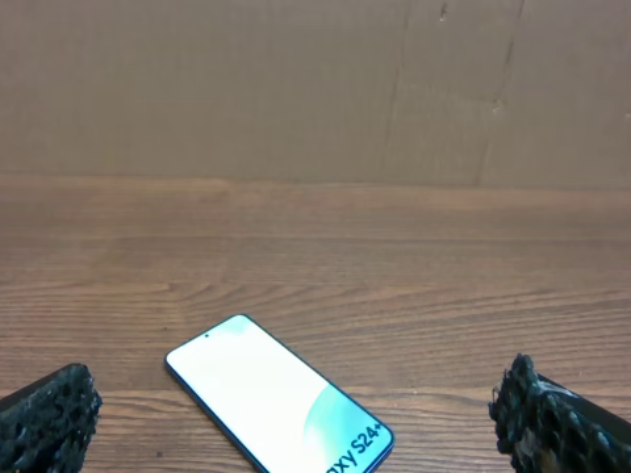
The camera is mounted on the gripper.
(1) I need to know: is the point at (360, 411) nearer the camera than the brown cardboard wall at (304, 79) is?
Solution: yes
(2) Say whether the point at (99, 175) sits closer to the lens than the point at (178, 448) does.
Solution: no
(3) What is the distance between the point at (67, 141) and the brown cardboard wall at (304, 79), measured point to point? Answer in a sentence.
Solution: The distance of the point at (67, 141) from the brown cardboard wall at (304, 79) is about 13.1 inches.
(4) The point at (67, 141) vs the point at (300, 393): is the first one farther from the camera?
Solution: yes
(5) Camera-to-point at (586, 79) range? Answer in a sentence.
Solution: Looking through the camera, the point at (586, 79) is about 23.0 inches away.
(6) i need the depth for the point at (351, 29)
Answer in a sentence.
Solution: The range from the camera to the point at (351, 29) is 20.9 inches.
